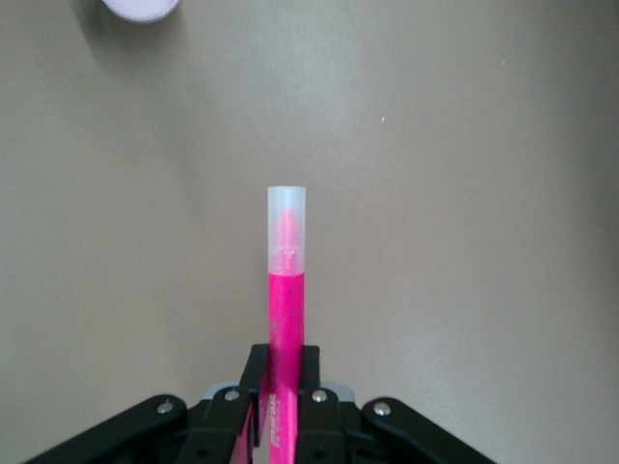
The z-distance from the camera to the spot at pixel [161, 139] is 361 mm.
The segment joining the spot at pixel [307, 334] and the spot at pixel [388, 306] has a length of 88 mm.
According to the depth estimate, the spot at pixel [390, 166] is 370 mm from the camera.
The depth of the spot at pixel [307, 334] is 381 mm.
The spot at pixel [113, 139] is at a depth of 359 mm.
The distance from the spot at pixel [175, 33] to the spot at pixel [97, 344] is 316 mm.
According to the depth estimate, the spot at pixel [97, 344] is 375 mm from the camera.
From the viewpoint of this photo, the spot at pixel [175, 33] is 353 mm away.
